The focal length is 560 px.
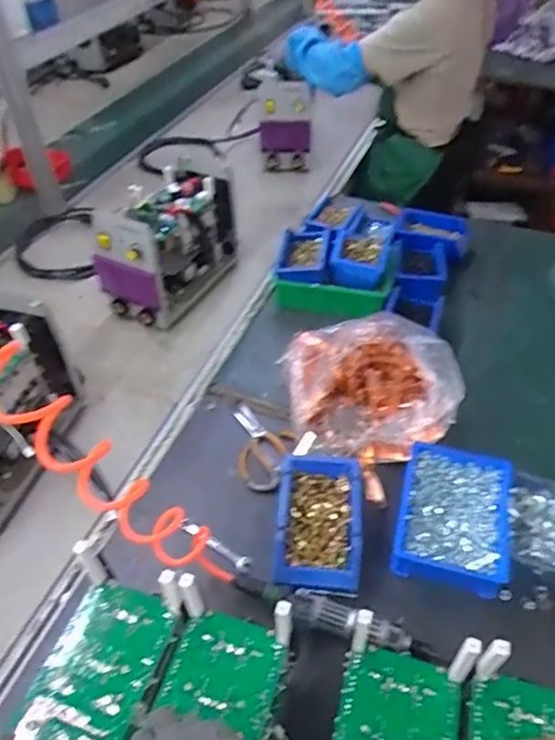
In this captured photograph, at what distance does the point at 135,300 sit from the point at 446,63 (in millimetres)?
986

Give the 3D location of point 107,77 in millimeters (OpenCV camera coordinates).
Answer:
(-703, -1208, 2306)

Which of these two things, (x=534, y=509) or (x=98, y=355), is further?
(x=98, y=355)

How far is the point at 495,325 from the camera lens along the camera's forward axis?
1.10 m

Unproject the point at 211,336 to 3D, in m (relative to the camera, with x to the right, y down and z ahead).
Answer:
(-0.136, -0.068, 1.145)

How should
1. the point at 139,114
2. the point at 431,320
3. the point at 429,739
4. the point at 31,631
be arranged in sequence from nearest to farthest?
the point at 429,739 → the point at 31,631 → the point at 431,320 → the point at 139,114

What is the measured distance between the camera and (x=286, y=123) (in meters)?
1.54

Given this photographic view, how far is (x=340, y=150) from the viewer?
1.67 m

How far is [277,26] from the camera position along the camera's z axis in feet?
7.55

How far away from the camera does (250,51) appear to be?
2.26m

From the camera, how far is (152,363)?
1104 millimetres

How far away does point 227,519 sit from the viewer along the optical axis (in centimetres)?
86.8

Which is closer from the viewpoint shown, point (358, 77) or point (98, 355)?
point (98, 355)

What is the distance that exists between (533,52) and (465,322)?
1.67m

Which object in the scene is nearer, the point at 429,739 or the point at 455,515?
the point at 429,739

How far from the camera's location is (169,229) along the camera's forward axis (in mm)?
1093

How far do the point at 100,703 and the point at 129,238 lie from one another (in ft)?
2.50

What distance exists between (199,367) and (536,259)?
0.81m

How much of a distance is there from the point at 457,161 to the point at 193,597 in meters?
1.42

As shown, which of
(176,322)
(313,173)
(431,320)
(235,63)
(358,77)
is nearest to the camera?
(431,320)

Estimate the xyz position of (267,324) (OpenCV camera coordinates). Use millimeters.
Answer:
(-21, -92, 1140)

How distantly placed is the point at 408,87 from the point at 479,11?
22.5 cm

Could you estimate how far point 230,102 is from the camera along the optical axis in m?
2.01
